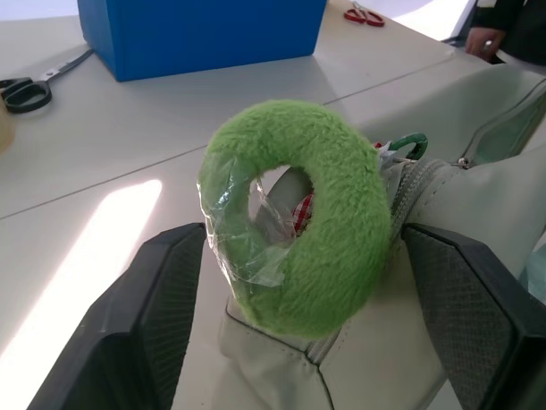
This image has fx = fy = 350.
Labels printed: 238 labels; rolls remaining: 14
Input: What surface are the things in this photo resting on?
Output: They are on a pale, whitish tabletop with a patch of bright light on it.
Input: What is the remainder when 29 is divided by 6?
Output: The remainder is 5, because 6 times 4 is 24 and 29 minus 24 is 5.
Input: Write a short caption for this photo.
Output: Fuzzy green ring between gripper jaws
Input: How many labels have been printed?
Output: 238 labels
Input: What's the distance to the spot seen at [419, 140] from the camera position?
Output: I'd estimate 5.6 in.
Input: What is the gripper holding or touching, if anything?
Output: A fuzzy green ring is between the gripper's jaws, but it isn't clear whether they are touching it.
